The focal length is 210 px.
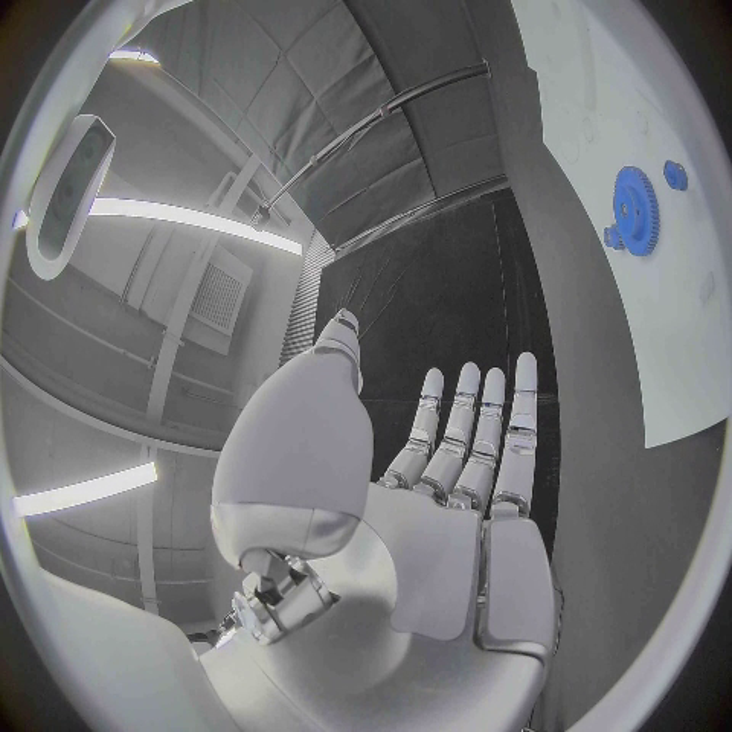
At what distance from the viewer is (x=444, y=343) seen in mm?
780

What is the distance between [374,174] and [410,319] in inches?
28.66

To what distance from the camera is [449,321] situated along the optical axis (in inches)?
30.92

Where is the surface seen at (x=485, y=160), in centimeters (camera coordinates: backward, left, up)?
(-75.7, -59.1, 83.4)

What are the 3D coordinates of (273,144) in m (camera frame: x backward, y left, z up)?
(-0.863, 0.550, 1.029)

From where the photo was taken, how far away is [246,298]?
186.6 cm

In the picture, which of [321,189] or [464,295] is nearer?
[464,295]

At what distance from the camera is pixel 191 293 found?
1323 millimetres

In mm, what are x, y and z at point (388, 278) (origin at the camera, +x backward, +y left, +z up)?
(-1016, -97, 359)

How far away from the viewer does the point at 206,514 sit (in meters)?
1.322

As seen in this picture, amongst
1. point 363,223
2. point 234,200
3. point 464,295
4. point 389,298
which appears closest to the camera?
point 464,295

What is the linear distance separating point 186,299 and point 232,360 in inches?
25.01

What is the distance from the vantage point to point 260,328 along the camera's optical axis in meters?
1.885

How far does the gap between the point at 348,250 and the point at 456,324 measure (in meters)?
0.914

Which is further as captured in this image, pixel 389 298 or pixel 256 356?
pixel 256 356

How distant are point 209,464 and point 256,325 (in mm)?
1164

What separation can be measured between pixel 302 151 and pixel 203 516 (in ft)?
7.701

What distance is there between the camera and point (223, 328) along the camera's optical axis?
167.3cm

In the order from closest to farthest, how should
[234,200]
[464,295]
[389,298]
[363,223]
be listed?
[464,295] → [389,298] → [363,223] → [234,200]

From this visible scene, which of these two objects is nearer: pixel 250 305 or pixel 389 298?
pixel 389 298

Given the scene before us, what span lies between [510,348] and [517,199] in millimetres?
399

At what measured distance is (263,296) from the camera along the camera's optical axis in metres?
1.985

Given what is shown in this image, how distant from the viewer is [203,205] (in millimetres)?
1408
